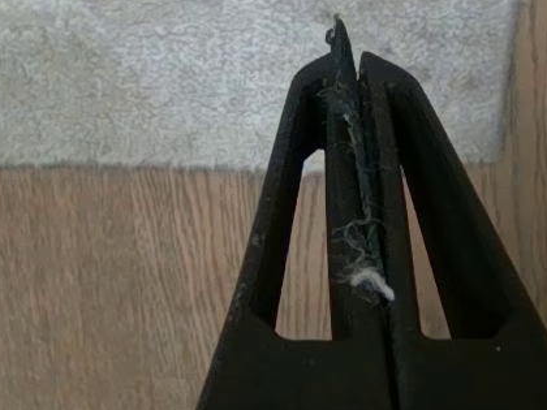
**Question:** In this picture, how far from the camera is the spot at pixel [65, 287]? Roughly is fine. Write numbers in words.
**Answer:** Five hundred seventy millimetres.

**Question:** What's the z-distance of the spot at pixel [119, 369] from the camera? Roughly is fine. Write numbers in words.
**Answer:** Six hundred millimetres.

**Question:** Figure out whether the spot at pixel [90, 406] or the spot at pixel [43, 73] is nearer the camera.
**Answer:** The spot at pixel [43, 73].

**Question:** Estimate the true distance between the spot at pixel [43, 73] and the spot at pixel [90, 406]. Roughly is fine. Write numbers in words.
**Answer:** Two hundred fifty-three millimetres.

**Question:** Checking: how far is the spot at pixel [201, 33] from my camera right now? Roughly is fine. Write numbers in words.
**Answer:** Four hundred seventy-two millimetres.

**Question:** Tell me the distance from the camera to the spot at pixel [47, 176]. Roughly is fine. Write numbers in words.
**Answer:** Five hundred twenty-nine millimetres.

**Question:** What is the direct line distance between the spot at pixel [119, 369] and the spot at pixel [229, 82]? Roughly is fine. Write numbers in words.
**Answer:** Two hundred thirty-three millimetres.

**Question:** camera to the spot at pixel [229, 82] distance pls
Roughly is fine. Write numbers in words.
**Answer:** Four hundred eighty-two millimetres.

